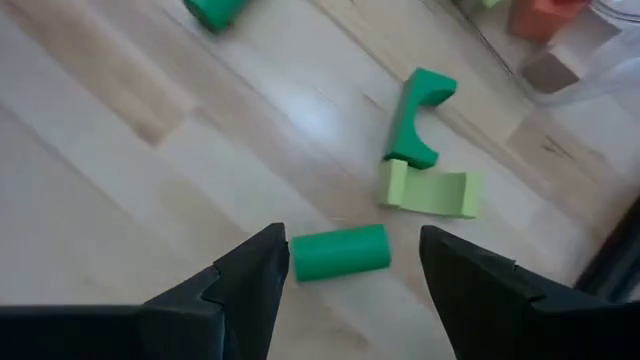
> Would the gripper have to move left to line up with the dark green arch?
no
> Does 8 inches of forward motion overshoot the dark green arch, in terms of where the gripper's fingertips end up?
yes
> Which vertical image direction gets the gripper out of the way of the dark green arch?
down
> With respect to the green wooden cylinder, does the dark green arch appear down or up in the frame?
up
